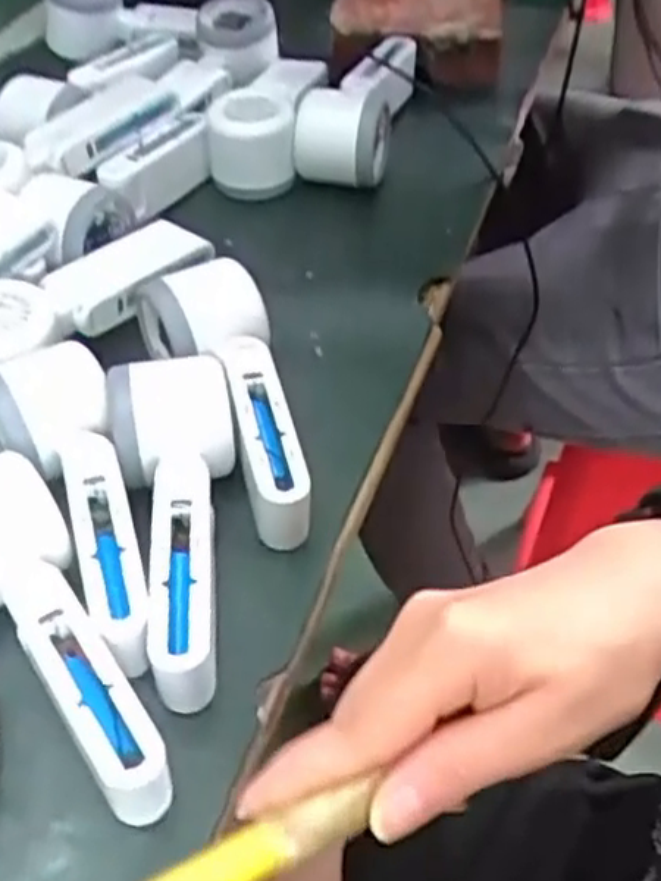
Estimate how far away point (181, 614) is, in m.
0.401
